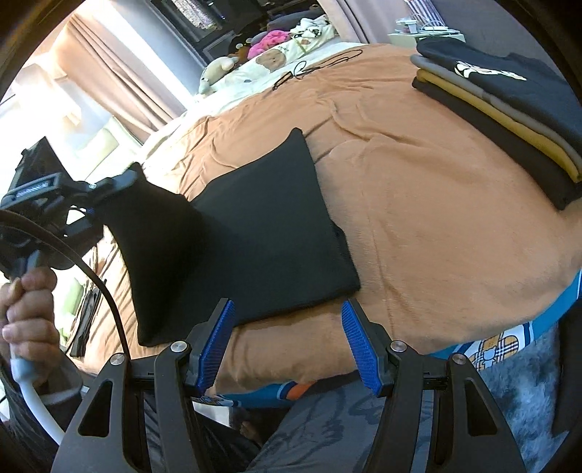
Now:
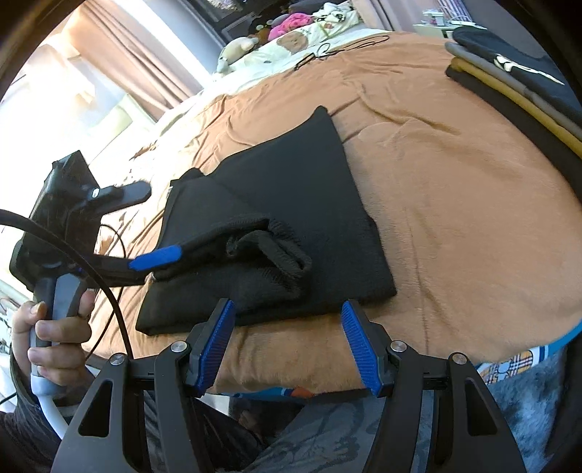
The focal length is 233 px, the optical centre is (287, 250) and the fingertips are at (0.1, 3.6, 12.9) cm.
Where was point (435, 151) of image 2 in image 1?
[399, 163]
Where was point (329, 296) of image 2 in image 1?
[306, 294]
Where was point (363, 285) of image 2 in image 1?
[333, 283]
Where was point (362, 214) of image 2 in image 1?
[331, 225]
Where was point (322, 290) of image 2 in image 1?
[301, 290]
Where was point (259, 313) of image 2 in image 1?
[250, 314]
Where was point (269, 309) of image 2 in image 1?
[257, 309]
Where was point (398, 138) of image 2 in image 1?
[365, 154]
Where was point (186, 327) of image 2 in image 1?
[184, 333]
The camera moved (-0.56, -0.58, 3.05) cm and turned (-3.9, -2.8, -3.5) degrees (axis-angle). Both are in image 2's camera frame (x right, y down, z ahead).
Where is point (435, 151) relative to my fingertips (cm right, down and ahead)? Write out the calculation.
Same point in image 1: (399, 163)
Lens distortion: too large to triangulate
Depth ≈ 16.9 cm
Right of the camera ≈ 13.7 cm
Down from the camera ≈ -9.2 cm
From the fingertips = (right, down, depth) − fingertips = (13.7, -9.2, 16.9) − (0.1, 3.6, 12.9) = (13.6, -12.8, 4.0) cm
Would closing now pinch that exact spot? no
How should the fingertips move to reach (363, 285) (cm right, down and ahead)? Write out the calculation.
Same point in image 1: (333, 283)
Lens distortion: too large to triangulate
Depth ≈ 13.6 cm
Right of the camera ≈ 4.7 cm
Down from the camera ≈ 2.1 cm
From the fingertips = (right, down, depth) − fingertips = (4.7, 2.1, 13.6) − (0.1, 3.6, 12.9) = (4.6, -1.5, 0.7) cm
Would closing now pinch that exact spot? maybe
